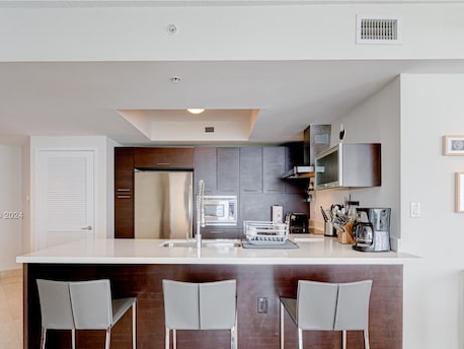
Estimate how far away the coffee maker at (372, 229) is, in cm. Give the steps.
Edge pixels: (372, 207), (372, 251)
Actual size ≈ 33.8 cm
Size in pixels = 251 - 207 = 44 px
Focal length ≈ 310 px
Depth = focal length × actual size / size in pixels = 310 × 33.8 / 44 = 238.1 cm
